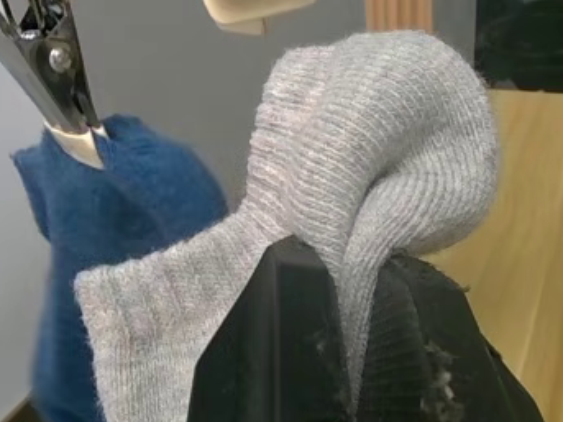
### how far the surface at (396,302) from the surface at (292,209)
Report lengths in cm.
I'd say 2.2 centimeters.

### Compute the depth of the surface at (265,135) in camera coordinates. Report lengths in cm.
The depth is 10.1 centimeters.

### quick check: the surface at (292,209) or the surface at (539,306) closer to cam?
Going with the surface at (292,209).

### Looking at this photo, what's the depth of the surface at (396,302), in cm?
8.0 centimeters from the camera.

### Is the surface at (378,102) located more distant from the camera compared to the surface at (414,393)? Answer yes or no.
yes

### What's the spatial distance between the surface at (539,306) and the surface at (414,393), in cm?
I'd say 30.9 centimeters.

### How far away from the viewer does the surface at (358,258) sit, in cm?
The camera is 8.9 centimeters from the surface at (358,258).

